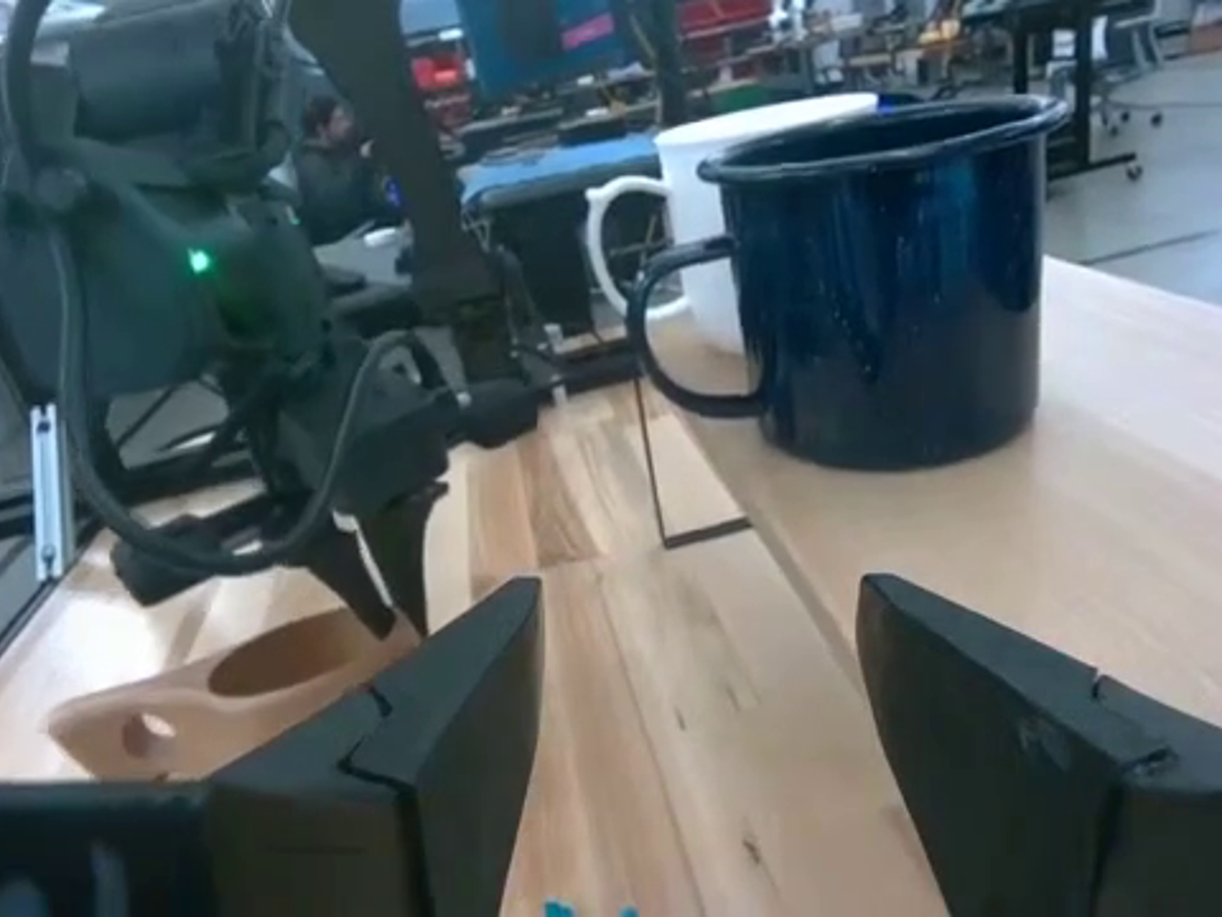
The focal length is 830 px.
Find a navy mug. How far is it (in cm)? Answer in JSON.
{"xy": [882, 243], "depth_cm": 20.9}
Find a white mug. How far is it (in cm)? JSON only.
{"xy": [716, 319], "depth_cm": 34.1}
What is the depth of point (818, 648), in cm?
40.0
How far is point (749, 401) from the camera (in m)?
0.265
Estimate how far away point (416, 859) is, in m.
0.061
